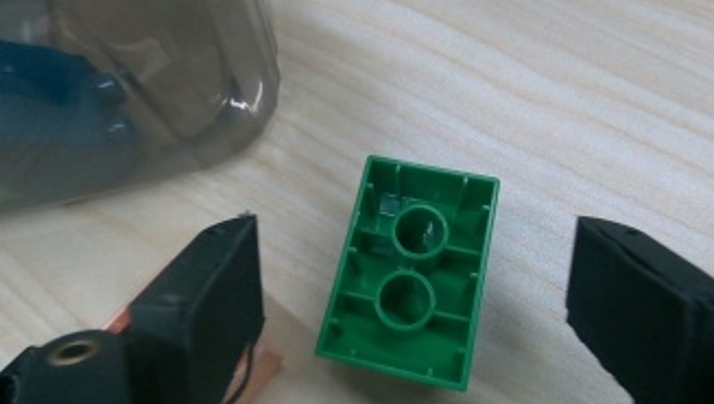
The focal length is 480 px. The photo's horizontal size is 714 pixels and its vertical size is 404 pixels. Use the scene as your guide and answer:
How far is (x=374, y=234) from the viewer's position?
108mm

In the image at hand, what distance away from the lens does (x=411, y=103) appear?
0.149 meters

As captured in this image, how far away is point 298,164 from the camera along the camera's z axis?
144 mm

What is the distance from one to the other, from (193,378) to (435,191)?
7.3 cm

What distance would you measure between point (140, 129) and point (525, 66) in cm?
12.2

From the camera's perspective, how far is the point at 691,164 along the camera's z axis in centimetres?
13.2

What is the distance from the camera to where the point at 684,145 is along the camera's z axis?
135 mm

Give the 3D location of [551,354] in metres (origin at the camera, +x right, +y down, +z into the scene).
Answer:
(0.049, 0.039, 0.117)

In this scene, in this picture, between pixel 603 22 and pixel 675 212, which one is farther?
pixel 603 22

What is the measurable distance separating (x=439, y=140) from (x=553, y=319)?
60mm

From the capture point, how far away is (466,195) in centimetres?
11.6

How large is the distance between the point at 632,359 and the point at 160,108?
0.143 meters

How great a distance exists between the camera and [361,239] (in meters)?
0.109

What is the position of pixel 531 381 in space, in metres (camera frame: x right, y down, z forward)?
(0.043, 0.044, 0.115)

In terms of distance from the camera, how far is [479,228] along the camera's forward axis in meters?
0.114

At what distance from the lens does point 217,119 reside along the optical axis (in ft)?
0.483

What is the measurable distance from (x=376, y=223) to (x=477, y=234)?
0.97 inches

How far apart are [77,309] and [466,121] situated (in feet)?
0.408

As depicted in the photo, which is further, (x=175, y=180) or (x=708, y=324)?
(x=175, y=180)

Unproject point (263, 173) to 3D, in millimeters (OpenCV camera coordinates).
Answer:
(-28, -8, 144)

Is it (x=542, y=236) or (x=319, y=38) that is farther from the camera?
(x=319, y=38)

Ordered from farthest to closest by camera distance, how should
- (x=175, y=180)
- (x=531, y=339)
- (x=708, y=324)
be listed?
1. (x=175, y=180)
2. (x=531, y=339)
3. (x=708, y=324)

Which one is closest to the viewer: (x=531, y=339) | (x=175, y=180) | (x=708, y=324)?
(x=708, y=324)
